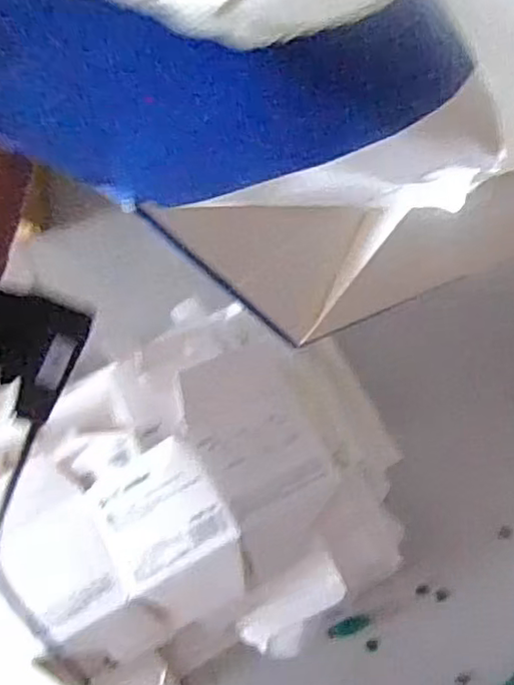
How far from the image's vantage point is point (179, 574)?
1.466 feet

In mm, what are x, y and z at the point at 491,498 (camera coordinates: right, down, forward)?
(202, 136, 480)

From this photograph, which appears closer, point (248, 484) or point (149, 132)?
point (149, 132)

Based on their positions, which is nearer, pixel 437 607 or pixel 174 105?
pixel 174 105

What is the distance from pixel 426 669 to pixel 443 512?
13.4cm

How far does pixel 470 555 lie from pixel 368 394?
0.167 m

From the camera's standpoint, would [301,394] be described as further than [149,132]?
Yes

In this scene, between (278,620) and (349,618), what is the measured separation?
0.068m

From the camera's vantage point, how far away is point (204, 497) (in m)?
0.455

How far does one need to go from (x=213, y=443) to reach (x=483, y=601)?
0.860 feet

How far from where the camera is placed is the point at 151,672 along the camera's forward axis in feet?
1.602

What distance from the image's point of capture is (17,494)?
488mm

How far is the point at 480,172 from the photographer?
0.228 metres

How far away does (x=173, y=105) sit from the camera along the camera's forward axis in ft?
0.639

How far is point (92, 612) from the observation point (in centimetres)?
45.1

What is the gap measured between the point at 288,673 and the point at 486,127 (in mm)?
455

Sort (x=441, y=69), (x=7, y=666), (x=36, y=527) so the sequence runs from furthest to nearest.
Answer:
(x=36, y=527) → (x=7, y=666) → (x=441, y=69)

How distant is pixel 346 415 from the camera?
51.7cm

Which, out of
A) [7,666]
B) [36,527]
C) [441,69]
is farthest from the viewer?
[36,527]

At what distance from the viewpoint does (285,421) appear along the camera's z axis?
486 millimetres

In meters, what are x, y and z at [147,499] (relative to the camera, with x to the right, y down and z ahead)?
(-0.080, 0.123, 0.468)

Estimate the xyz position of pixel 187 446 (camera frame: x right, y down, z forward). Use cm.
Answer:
(-5.0, 8.4, 47.2)

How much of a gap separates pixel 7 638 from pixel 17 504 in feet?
0.316
